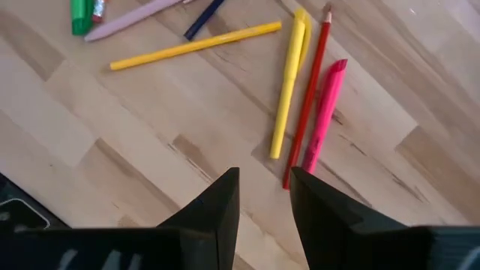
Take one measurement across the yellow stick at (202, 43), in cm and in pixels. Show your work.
True size ≈ 16.0 cm
Edge pixels: (110, 67), (280, 24)
Size in the image = sqrt((280 - 110)^2 + (67 - 24)^2) = 175 px
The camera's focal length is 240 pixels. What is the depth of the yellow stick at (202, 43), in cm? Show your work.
Depth = focal length * true size / size in the image = 240 * 16.0 / 175 = 21.9 cm
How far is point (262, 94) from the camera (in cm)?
23.0
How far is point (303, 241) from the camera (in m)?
0.09
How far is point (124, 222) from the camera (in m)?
0.25
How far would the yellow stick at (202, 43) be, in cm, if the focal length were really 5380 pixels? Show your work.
Depth = focal length * true size / size in the image = 5380 * 16.0 / 175 = 491.9 cm
